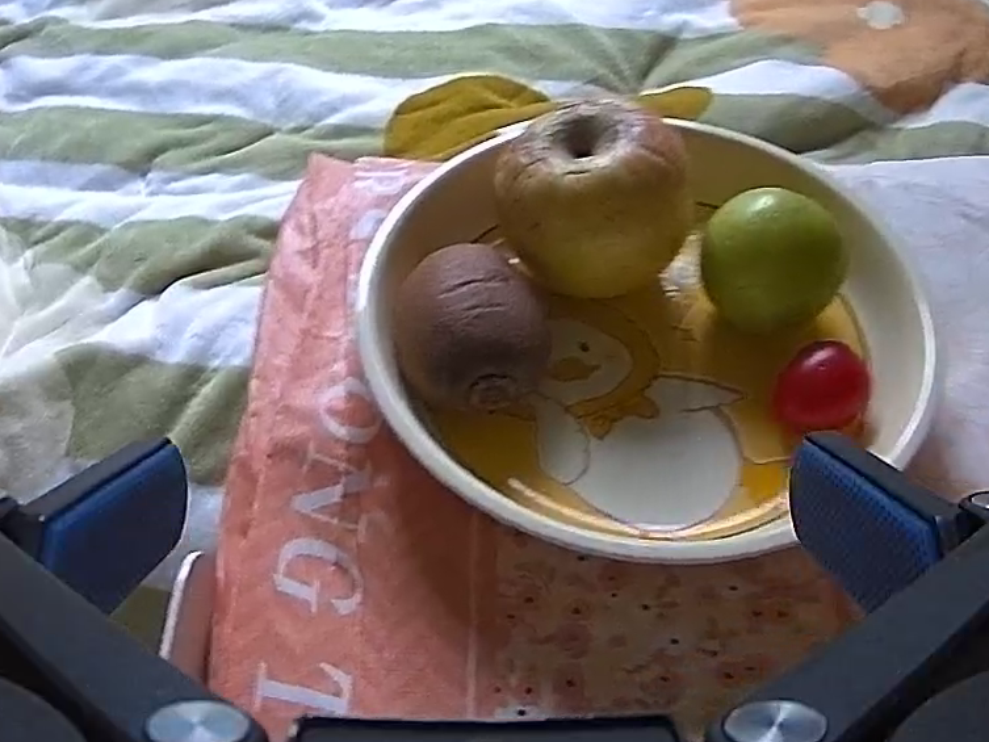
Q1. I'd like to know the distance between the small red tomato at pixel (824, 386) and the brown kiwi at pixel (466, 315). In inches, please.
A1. Roughly 4.6 inches.

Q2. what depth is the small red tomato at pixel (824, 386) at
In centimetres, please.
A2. Roughly 30.1 centimetres.

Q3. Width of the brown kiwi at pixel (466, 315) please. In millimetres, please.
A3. Roughly 49 millimetres.

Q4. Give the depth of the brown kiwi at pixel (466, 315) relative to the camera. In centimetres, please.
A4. Roughly 30.6 centimetres.

